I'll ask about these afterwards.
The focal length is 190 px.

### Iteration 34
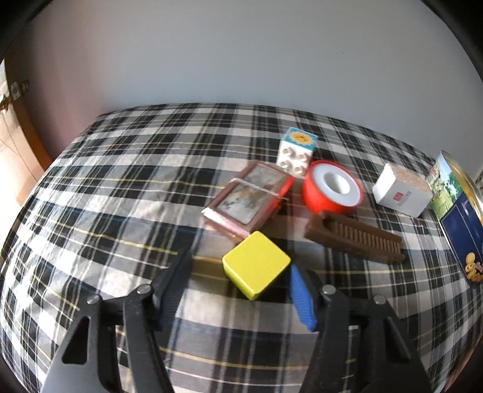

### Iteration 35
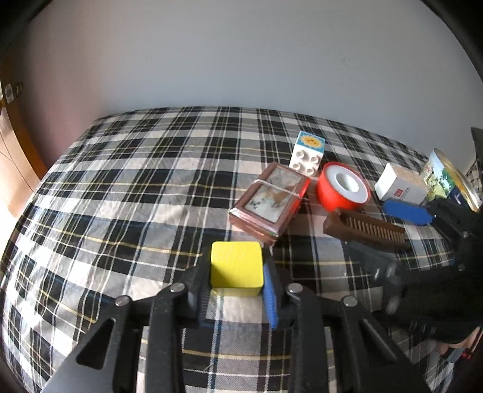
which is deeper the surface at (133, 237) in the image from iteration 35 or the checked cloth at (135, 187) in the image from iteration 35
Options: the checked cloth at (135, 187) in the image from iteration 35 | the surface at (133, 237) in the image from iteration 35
the checked cloth at (135, 187) in the image from iteration 35
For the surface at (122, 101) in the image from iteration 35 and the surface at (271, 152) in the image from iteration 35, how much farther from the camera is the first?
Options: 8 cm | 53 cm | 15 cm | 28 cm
8 cm
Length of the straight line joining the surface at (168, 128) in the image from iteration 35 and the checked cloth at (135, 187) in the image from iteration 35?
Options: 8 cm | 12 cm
12 cm
